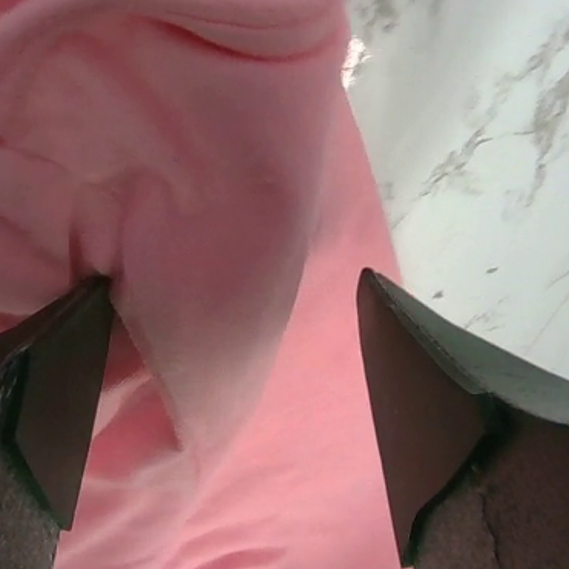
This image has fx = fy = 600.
The cloth at [200, 117] lies ahead of the gripper tips, along the gripper axis, by 0.6in.
